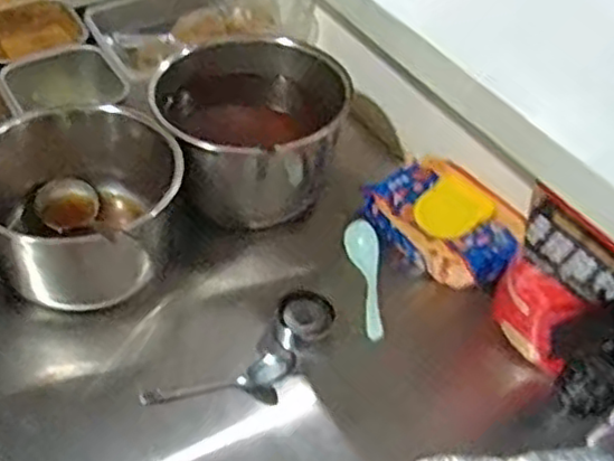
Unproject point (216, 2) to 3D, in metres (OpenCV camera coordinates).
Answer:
(-0.161, -0.384, 1.263)

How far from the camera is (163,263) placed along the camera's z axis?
2.967ft

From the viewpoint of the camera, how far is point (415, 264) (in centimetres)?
97.0

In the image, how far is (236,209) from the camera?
0.953m

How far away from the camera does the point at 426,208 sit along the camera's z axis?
38.47 inches

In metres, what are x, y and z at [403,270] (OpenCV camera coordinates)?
(0.117, 0.055, 0.980)

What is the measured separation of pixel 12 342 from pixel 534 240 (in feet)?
1.939

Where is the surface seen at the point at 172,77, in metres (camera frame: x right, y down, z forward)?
(-0.187, -0.208, 0.993)

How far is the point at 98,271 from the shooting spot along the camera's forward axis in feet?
2.754

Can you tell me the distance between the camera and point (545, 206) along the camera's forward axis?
0.791 meters

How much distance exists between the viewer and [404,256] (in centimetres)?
97.2

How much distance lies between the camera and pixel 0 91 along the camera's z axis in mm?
1002

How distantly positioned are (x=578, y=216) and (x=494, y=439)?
0.954 ft

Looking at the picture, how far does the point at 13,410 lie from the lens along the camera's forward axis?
2.536 ft

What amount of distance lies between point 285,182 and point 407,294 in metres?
0.219

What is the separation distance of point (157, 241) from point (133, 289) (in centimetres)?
6.6

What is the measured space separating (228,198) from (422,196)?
9.77 inches
